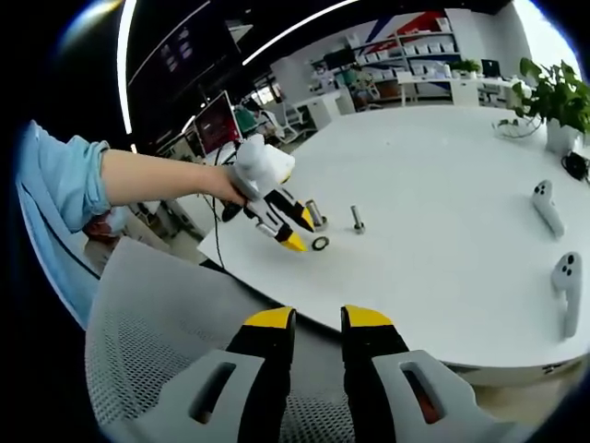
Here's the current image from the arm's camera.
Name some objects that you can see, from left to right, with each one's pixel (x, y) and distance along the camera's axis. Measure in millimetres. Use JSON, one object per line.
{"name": "black computer monitor", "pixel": [216, 125], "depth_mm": 761}
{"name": "white desk", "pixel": [227, 151], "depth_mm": 730}
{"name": "black metal ring", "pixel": [319, 244], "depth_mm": 384}
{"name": "metal bolt", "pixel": [319, 221], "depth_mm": 406}
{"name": "white desk", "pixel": [324, 109], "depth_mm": 3259}
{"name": "black computer monitor", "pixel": [346, 56], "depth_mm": 2883}
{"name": "metal bolt", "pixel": [359, 226], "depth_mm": 351}

